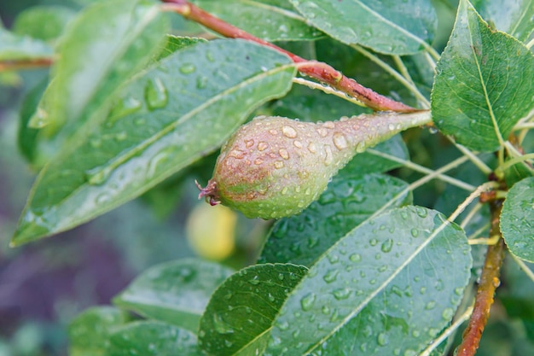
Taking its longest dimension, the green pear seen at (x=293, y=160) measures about 66 mm.
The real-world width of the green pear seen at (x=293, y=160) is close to 25 mm.
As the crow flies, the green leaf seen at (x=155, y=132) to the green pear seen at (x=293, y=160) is 41 mm.
